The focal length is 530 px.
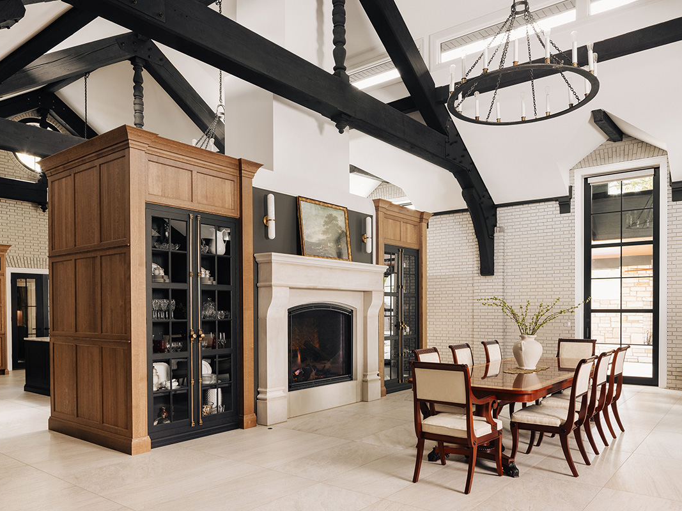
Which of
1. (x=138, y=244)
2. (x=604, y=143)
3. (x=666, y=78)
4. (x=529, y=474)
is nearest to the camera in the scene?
(x=529, y=474)

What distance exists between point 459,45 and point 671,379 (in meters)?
5.98

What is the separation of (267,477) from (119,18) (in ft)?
11.6

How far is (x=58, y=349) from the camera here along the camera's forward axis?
18.1 feet

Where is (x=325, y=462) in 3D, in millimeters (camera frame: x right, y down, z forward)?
(-126, 1718, 4387)

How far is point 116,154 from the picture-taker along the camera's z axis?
15.8ft

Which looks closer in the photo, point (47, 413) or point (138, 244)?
point (138, 244)

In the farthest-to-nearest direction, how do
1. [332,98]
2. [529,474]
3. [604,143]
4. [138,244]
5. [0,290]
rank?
[0,290] → [604,143] → [332,98] → [138,244] → [529,474]

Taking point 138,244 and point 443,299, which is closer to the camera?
point 138,244

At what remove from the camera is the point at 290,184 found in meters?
6.22

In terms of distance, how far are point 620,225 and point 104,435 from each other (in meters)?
8.22

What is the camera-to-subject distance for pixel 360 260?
721 cm

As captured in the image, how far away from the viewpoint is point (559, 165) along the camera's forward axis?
859 cm

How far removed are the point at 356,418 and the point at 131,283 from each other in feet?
9.52

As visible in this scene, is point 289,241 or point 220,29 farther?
point 289,241

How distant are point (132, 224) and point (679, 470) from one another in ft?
16.2

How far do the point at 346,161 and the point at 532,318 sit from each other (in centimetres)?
452

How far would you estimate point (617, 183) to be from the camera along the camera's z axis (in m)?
8.87

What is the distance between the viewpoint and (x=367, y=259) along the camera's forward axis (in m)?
7.31

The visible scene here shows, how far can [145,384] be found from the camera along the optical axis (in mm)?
4726

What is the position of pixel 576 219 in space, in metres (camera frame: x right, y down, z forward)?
(4.07, -0.62, 9.03)

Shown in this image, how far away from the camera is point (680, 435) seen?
518 centimetres

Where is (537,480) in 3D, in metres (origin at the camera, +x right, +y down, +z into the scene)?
(1.47, 1.67, 3.89)
